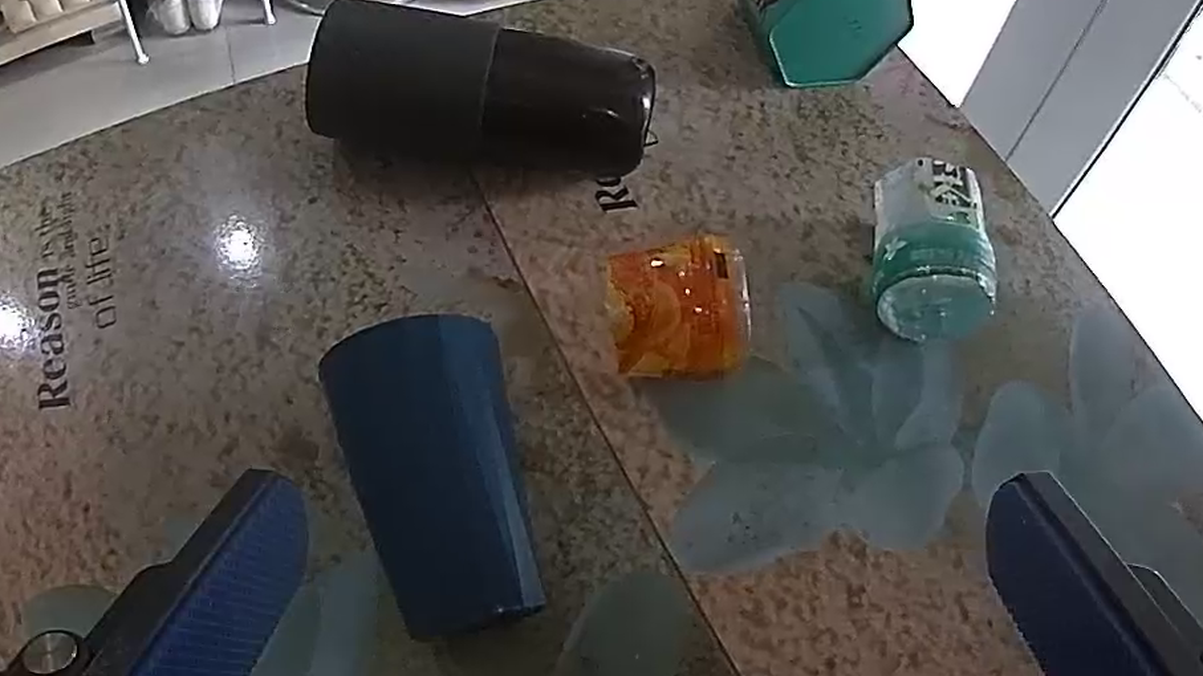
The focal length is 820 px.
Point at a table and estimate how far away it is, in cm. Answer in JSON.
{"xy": [280, 215], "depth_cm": 40.8}
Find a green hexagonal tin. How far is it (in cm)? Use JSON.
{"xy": [817, 3], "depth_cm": 46.8}
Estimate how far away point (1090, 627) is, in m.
0.080
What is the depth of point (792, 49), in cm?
49.7
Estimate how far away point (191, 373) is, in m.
0.347
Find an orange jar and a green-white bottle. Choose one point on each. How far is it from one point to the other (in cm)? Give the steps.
Orange jar: pixel (685, 308), depth ≈ 34.3 cm
Green-white bottle: pixel (930, 241), depth ≈ 38.6 cm
Offset in the image plane ≈ 12.6 cm
Depth offset = 38.6 − 34.3 = 4.3 cm
Straight-line distance = √(offset in the image plane² + depth offset²) = √(12.6² + 4.3²) = 13.3 cm
